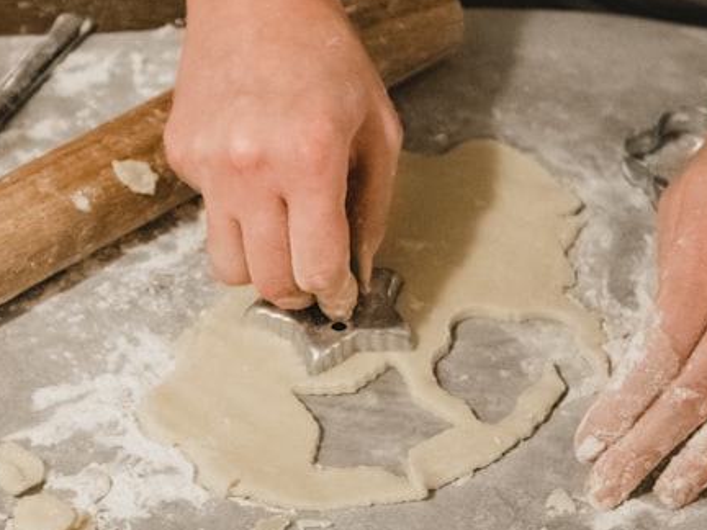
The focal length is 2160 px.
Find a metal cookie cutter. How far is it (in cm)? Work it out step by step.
Pixel: (346, 334)
Endpoints: (247, 313), (401, 318)
Span in the image = √((401 - 247)² + (318 - 313)²) = 154 px
Physical span ≈ 5.6 cm
Distance from the camera = focal length · physical span / span in the image = 2160 · 5.6 / 154 = 78.5 cm
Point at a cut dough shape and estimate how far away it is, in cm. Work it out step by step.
Pixel: (447, 280)
Endpoints: (198, 476), (578, 208)
Span in the image = √((578 - 198)² + (476 - 208)²) = 465 px
Physical span ≈ 17.0 cm
Distance from the camera = focal length · physical span / span in the image = 2160 · 17.0 / 465 = 79.0 cm
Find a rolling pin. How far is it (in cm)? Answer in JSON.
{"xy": [58, 208], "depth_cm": 80.0}
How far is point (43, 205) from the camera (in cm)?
79.8
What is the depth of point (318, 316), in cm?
78.8
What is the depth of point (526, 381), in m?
0.781
